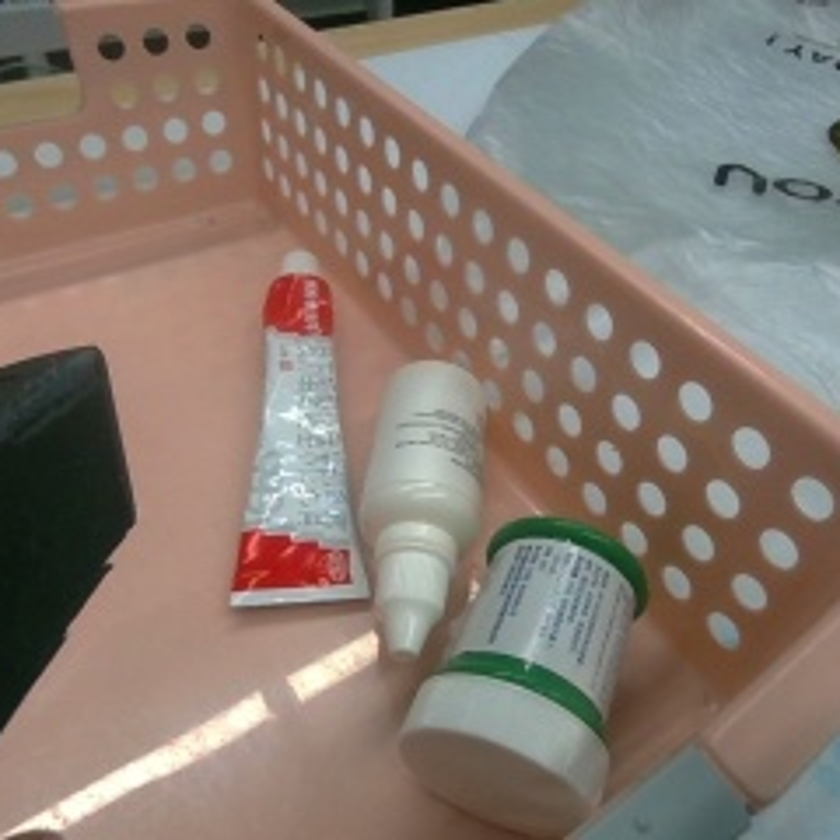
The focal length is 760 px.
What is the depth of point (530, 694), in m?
0.14
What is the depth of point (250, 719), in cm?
17.5
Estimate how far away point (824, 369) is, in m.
0.28
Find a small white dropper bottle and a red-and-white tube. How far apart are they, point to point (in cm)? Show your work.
Small white dropper bottle: pixel (421, 488), depth ≈ 18.6 cm
Red-and-white tube: pixel (299, 568), depth ≈ 19.2 cm
Difference across the image ≈ 3.8 cm
Depth difference = 19.2 - 18.6 = 0.6 cm
Straight-line distance = √(difference across the image² + depth difference²) = √(3.8² + 0.6²) = 3.8 cm
